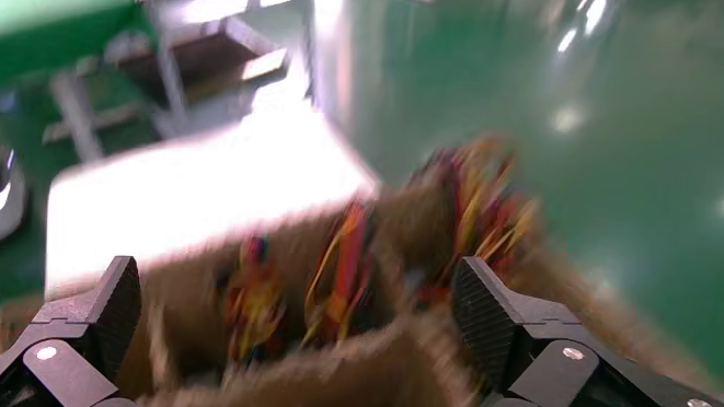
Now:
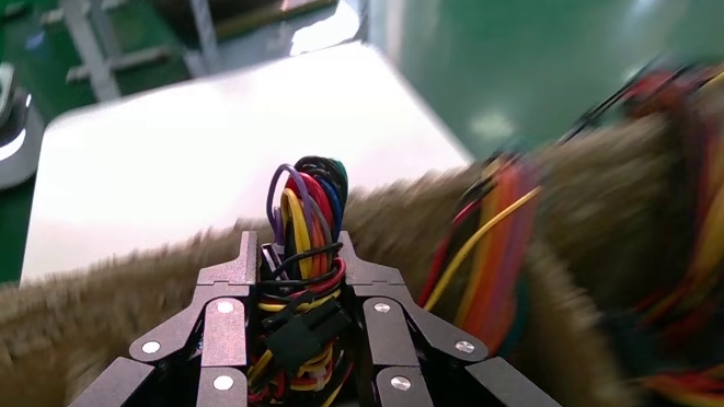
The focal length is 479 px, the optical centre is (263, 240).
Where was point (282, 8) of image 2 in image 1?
[241, 72]
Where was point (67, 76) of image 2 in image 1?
[43, 136]
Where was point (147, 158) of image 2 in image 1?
[137, 208]
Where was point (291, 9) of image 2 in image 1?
[249, 76]
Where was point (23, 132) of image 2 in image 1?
[7, 189]
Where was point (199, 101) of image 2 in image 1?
[177, 161]
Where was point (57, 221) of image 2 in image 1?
[67, 269]
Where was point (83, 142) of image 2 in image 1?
[82, 198]
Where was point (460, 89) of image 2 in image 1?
[400, 137]
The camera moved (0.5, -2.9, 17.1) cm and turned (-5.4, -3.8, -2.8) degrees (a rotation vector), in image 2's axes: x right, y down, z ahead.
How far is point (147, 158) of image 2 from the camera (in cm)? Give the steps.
Match in image 1: (137, 208)
Lens distortion: small
With the camera's turn undone = (137, 208) rotated by (5.4, 3.8, 2.8) degrees = (172, 158)
Parallax in x = 172 - 147 = 25 px
Pixels from centre = 172 - 263 = -91 px
Depth = (focal length * move right - pixels from centre * move ahead) / parallax = (479 * 0.5 - (-91) * 17.1) / 25 = (239.5 - (-1556.1)) / 25 = 1795.6 / 25 = 71.8 cm
